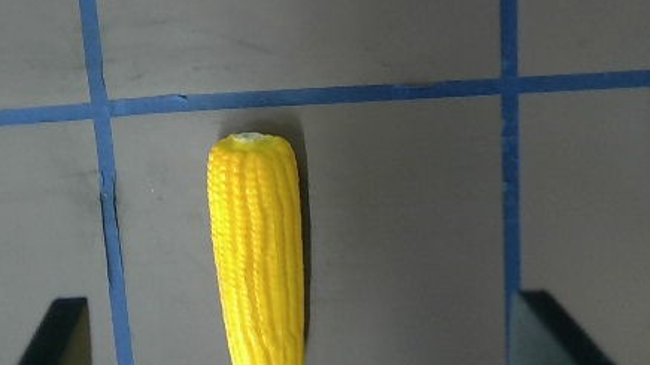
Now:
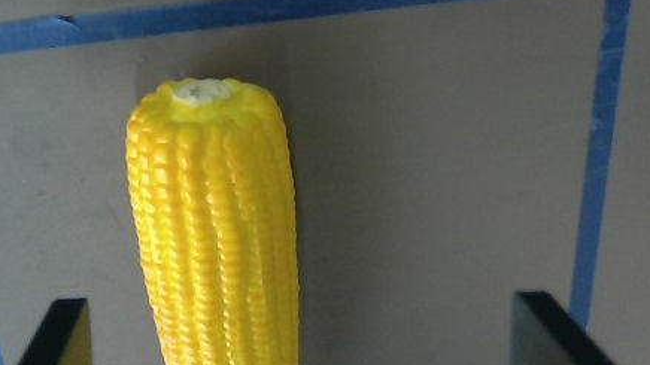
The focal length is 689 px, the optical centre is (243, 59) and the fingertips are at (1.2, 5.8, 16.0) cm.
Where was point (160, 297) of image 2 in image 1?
[220, 254]
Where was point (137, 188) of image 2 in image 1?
[211, 187]
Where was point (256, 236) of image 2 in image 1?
[272, 217]
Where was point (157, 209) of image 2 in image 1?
[220, 197]
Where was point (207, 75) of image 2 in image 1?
[255, 131]
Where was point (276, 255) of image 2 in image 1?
[285, 231]
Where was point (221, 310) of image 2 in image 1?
[252, 263]
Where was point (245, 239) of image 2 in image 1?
[266, 218]
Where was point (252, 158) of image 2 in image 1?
[272, 170]
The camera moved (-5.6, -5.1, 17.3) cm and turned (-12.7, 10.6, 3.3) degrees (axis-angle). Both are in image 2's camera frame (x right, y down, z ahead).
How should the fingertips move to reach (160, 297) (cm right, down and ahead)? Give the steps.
In image 1: (220, 254)
Lens distortion: small
Corrected for the turn = (220, 254) rotated by (12.7, -10.6, -3.3) degrees = (100, 103)
Parallax in y = 103 - 297 = -194 px
Pixels from centre = 103 - 59 = 44 px
Depth = (focal length * move down - pixels from centre * move ahead) / parallax = (689 * (-5.1) - 44 * 17.3) / (-194) = (-3513.9 - 761.2) / (-194) = -4275.1 / (-194) = 22.0 cm
Right of the camera = (x - centre x) * depth / focal length = (160 - 243) * 22.0 / 689 = -2.7 cm
Down from the camera = (y - centre y) * depth / focal length = (297 - 59) * 22.0 / 689 = 7.6 cm
From the fingertips = (right, down, depth) - fingertips = (-2.7, 7.6, 22.0) - (1.2, 5.8, 16.0) = (-3.9, 1.8, 6.0) cm
Between the fingers? no
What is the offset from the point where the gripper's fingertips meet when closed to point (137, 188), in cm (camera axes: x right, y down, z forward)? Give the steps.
In image 1: (211, 187)
Lens distortion: small
Corrected for the turn = (211, 187) rotated by (12.7, -10.6, -3.3) degrees = (85, 39)
Parallax in y = 39 - 188 = -149 px
Pixels from centre = 39 - 59 = -20 px
Depth = (focal length * move down - pixels from centre * move ahead) / parallax = (689 * (-5.1) - (-20) * 17.3) / (-149) = (-3513.9 - (-346)) / (-149) = -3167.9 / (-149) = 21.3 cm
Right of the camera = (x - centre x) * depth / focal length = (137 - 243) * 21.3 / 689 = -3.3 cm
Down from the camera = (y - centre y) * depth / focal length = (188 - 59) * 21.3 / 689 = 4.0 cm
From the fingertips = (right, down, depth) - fingertips = (-3.3, 4.0, 21.3) - (1.2, 5.8, 16.0) = (-4.5, -1.8, 5.3) cm
Between the fingers? no
